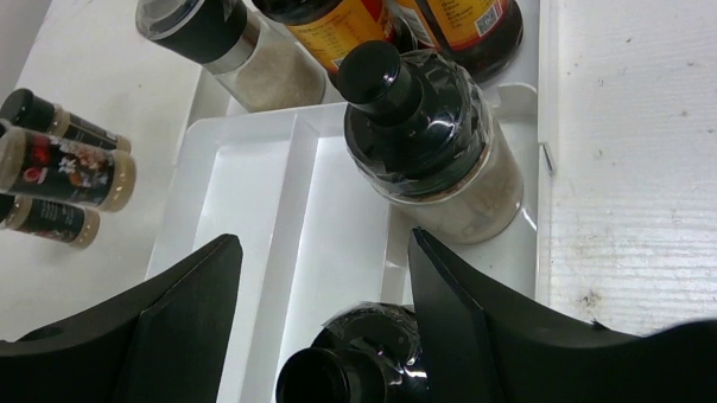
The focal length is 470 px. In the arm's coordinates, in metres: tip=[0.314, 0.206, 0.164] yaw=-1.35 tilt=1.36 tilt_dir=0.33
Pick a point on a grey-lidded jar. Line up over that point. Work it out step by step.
Grey-lidded jar: at (192, 14)
Spot straight below the gripper: (456, 314)
Error right in the image ≈ -0.088 m
Error up in the image ≈ 0.150 m
Image right, in the arm's axes = (cos(yaw), sin(yaw)) = (cos(-1.35), sin(-1.35)) = (0.219, -0.976)
Image up, in the arm's axes = (-sin(yaw), cos(yaw)) = (0.976, 0.219)
Move = error right * image right + error up * image up = -0.088 * (0.219, -0.976) + 0.150 * (0.976, 0.219) = (0.127, 0.119) m
Target = tip + move = (0.314, 0.206) + (0.127, 0.119) = (0.441, 0.325) m
Length of the move = sqrt(0.127^2 + 0.119^2) = 0.174 m
Already lined up (within 0.02 m)? 0.174 >= 0.02, so no
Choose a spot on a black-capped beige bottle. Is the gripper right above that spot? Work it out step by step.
Black-capped beige bottle: at (50, 219)
Spot straight below the gripper: (456, 314)
Error right in the image ≈ -0.335 m
Error up in the image ≈ 0.107 m
Image right, in the arm's axes = (cos(yaw), sin(yaw)) = (cos(-1.35), sin(-1.35)) = (0.219, -0.976)
Image up, in the arm's axes = (-sin(yaw), cos(yaw)) = (0.976, 0.219)
Move = error right * image right + error up * image up = -0.335 * (0.219, -0.976) + 0.107 * (0.976, 0.219) = (0.031, 0.350) m
Target = tip + move = (0.314, 0.206) + (0.031, 0.350) = (0.345, 0.556) m
Length of the move = sqrt(0.031^2 + 0.350^2) = 0.351 m
Lined up (within 0.02 m)? 0.351 >= 0.02, so no
